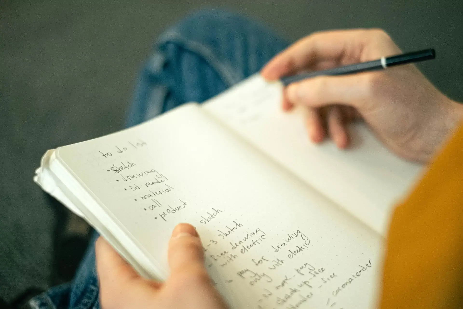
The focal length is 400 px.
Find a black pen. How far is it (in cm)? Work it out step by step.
Position in the image: (367, 66)
Edges: (281, 80), (435, 53)
Apparent size = sqrt((435 - 281)^2 + (80 - 53)^2) = 156 px
Actual size ≈ 12.0 cm
Depth = focal length * actual size / apparent size = 400 * 12.0 / 156 = 30.8 cm
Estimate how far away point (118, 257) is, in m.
0.24
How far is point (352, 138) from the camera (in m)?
0.35
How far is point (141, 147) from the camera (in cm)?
28.4
